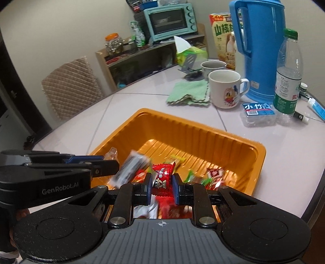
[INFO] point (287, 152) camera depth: 9.4 in
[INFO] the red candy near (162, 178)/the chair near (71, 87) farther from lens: the chair
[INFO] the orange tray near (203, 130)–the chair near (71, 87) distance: 44.7 in
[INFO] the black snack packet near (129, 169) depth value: 11.1 in
